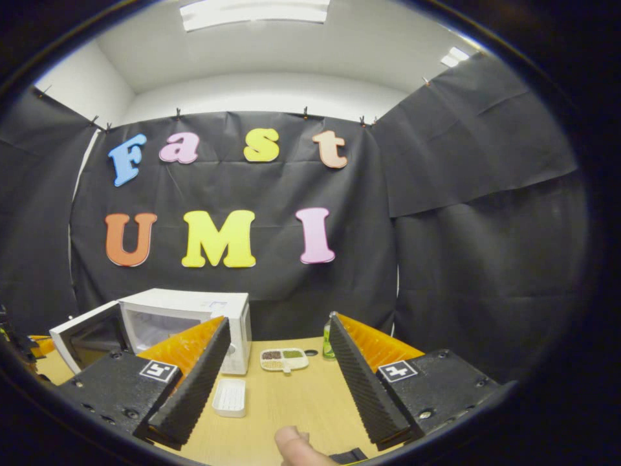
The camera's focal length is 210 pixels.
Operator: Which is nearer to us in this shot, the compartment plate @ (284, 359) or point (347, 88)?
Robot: The compartment plate @ (284, 359).
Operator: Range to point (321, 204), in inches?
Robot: About 40.4 in.
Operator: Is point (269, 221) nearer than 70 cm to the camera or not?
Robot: No.
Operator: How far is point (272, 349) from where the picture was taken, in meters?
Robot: About 0.671 m.
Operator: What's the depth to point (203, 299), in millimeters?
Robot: About 607 mm.
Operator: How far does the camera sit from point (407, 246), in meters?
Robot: About 0.982 m.
